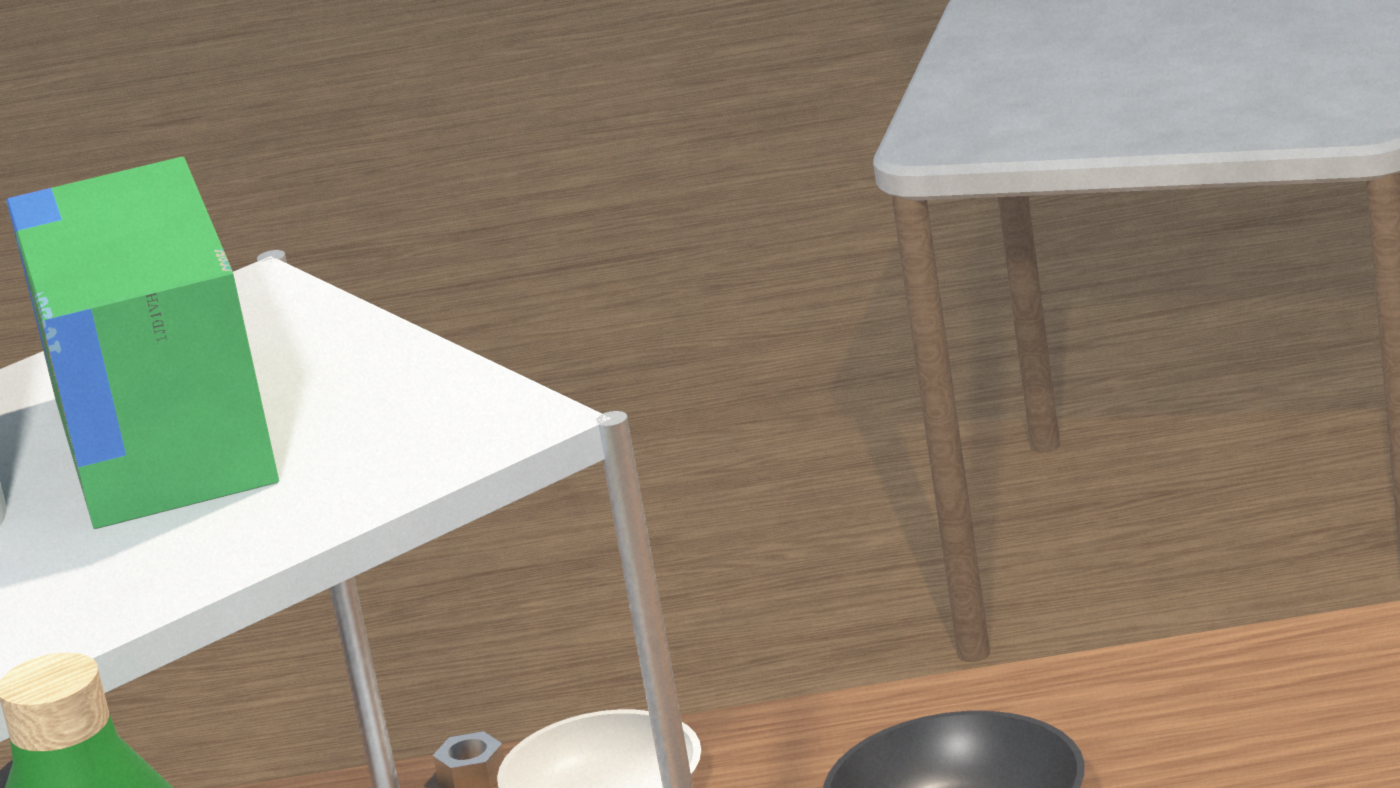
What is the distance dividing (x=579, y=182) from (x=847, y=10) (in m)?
0.52

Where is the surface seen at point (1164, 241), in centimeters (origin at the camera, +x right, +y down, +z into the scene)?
(47.4, -15.6, 418.2)

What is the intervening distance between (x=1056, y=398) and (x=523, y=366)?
1.887 feet

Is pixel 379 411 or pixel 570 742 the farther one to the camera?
pixel 570 742

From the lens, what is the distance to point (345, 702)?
11.741ft

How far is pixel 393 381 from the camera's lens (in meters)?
1.46

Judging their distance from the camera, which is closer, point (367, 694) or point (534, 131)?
point (367, 694)

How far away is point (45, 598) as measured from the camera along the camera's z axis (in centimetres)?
134.5

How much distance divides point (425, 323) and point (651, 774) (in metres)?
2.60

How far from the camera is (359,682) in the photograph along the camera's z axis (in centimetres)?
165.1

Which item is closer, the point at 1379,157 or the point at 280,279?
the point at 280,279

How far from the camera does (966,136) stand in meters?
3.31

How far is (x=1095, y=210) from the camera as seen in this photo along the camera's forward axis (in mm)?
4278

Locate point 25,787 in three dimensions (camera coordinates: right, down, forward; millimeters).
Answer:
(-199, 116, 1207)

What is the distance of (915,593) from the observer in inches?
141.68

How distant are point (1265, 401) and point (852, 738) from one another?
216.9 centimetres

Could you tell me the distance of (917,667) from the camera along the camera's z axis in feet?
11.42

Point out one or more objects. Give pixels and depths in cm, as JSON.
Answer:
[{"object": "nut", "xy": [469, 761], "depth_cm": 171.7}]
